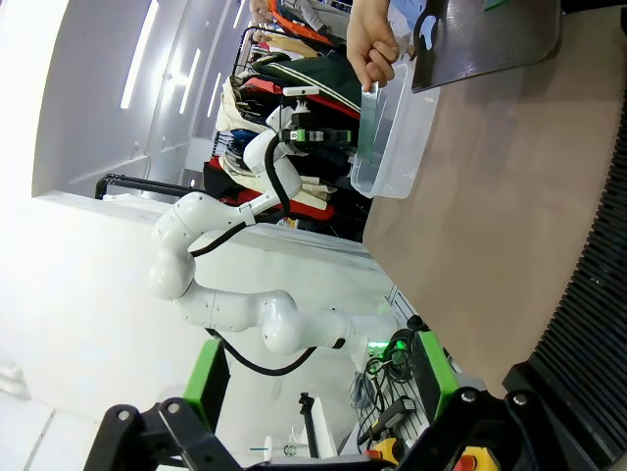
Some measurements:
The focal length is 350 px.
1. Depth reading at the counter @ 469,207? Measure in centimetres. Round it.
approx. 58 cm
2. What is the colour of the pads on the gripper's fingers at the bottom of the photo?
Bright green
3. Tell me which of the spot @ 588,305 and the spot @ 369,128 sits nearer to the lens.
the spot @ 588,305
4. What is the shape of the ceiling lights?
The ceiling lights are long, narrow strips.
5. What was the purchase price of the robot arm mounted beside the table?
The price of the robot arm cannot be determined from the photo.
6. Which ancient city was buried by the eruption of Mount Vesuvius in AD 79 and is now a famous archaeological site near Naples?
Pompeii
